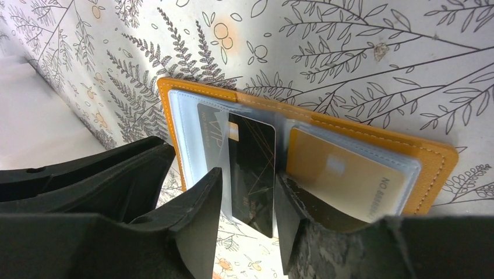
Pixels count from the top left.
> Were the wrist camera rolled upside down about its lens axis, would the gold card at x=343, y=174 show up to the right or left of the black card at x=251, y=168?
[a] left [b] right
[a] left
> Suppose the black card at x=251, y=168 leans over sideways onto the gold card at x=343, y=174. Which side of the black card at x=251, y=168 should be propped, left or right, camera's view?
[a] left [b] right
[b] right
